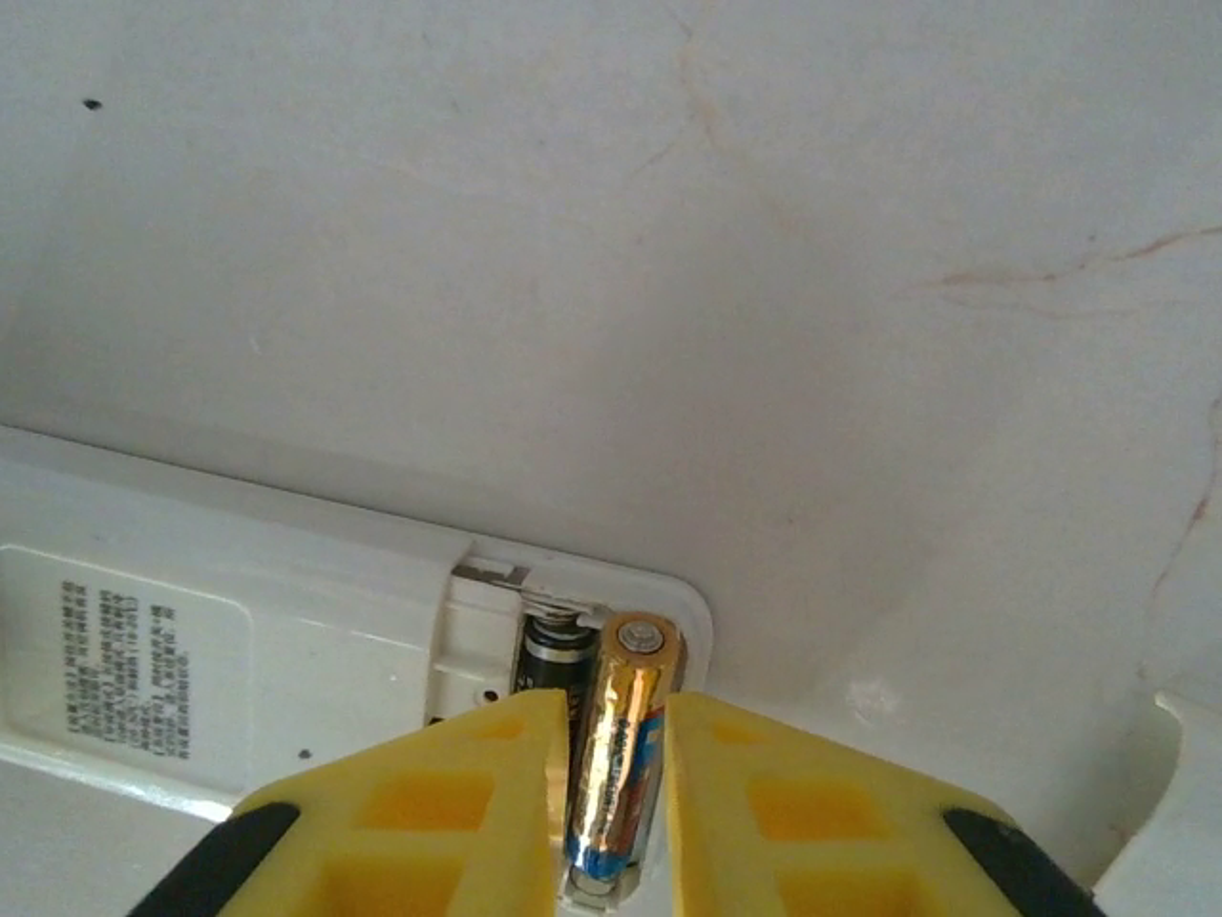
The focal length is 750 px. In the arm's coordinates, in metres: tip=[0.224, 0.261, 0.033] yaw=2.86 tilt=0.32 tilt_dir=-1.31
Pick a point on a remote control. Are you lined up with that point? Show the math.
Remote control: at (251, 575)
Going straight down, the gripper lands at: (624, 707)
Gap right in the image ~ -0.051 m
Gap up in the image ~ 0.015 m
Image right, in the arm's axes = (cos(yaw), sin(yaw)) = (cos(2.86), sin(2.86)) = (-0.961, 0.278)
Image up, in the arm's axes = (-sin(yaw), cos(yaw)) = (-0.278, -0.961)
Move = gap right * image right + gap up * image up = -0.051 * (-0.961, 0.278) + 0.015 * (-0.278, -0.961) = (0.045, -0.029) m
Target = tip + move = (0.224, 0.261) + (0.045, -0.029) = (0.269, 0.232) m
Distance to move = sqrt(0.045**2 + (-0.029)**2) = 0.054 m
Lined up (within 0.02 m)? 0.054 >= 0.02, so no
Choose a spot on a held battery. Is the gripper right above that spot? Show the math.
Held battery: at (621, 765)
Going straight down, the gripper lands at: (624, 707)
Gap right in the image ~ 0.000 m
Gap up in the image ~ -0.009 m
Image right, in the arm's axes = (cos(yaw), sin(yaw)) = (cos(2.86), sin(2.86)) = (-0.961, 0.278)
Image up, in the arm's axes = (-sin(yaw), cos(yaw)) = (-0.278, -0.961)
Move = gap right * image right + gap up * image up = 0.000 * (-0.961, 0.278) + (-0.009) * (-0.278, -0.961) = (0.003, 0.009) m
Target = tip + move = (0.224, 0.261) + (0.003, 0.009) = (0.227, 0.270) m
Distance to move = sqrt(0.003**2 + 0.009**2) = 0.009 m
Lined up (within 0.02 m)? 0.009 < 0.02, so yes
